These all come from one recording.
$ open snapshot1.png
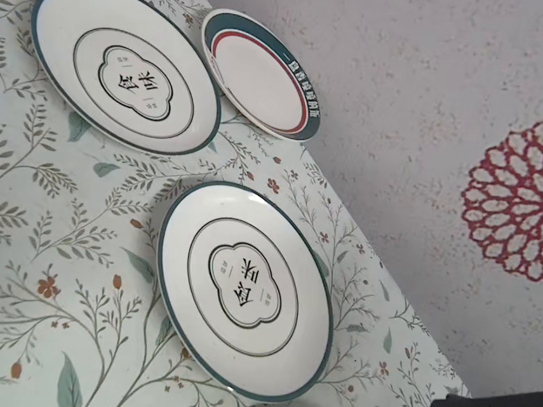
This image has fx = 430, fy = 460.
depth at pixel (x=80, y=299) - 262 millimeters
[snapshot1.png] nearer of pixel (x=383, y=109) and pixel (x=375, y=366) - pixel (x=375, y=366)
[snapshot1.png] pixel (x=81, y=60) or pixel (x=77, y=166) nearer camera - pixel (x=77, y=166)
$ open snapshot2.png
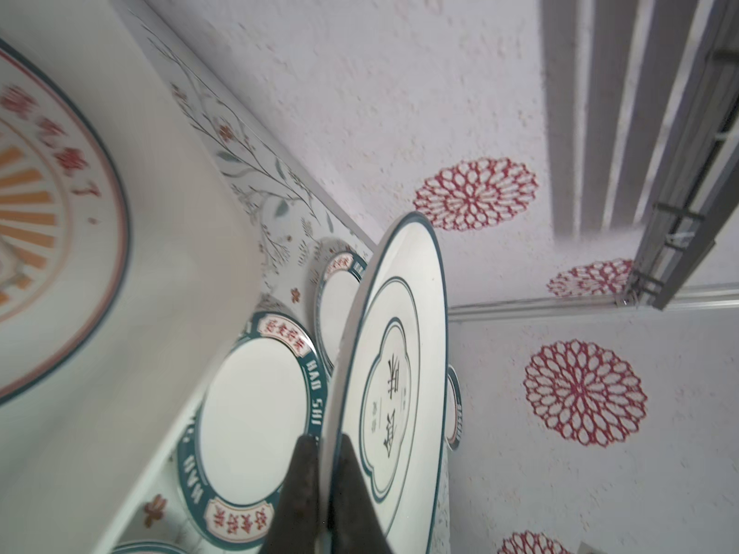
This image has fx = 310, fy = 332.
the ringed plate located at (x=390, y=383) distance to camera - 169 millimeters
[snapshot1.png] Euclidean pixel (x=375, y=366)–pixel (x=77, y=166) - 333 millimeters
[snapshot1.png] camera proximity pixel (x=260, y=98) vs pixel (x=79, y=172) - pixel (x=79, y=172)
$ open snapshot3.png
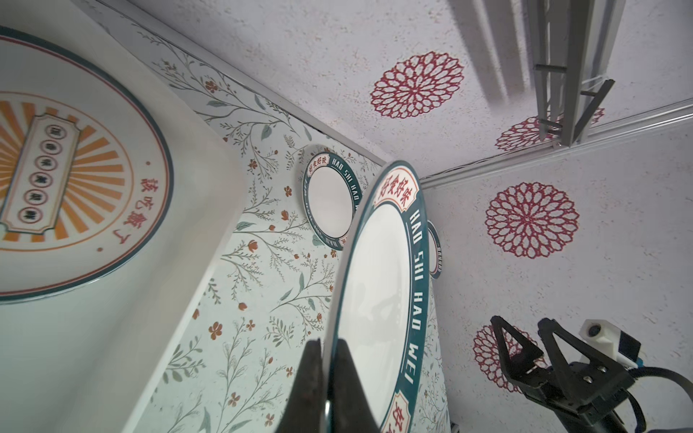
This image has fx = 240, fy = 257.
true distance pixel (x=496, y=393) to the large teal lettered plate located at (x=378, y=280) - 831 millimeters
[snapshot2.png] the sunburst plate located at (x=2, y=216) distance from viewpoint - 121 millimeters
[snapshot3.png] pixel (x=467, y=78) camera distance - 450 millimeters
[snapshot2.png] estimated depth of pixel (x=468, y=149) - 415 millimeters
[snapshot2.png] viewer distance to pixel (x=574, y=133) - 394 millimeters
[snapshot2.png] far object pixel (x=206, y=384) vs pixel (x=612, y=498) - pixel (x=612, y=498)
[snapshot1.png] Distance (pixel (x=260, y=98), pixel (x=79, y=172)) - 266 millimeters
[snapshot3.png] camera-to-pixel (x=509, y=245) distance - 729 millimeters
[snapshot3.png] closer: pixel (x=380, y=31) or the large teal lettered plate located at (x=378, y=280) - the large teal lettered plate located at (x=378, y=280)
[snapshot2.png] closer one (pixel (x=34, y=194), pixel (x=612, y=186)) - pixel (x=34, y=194)
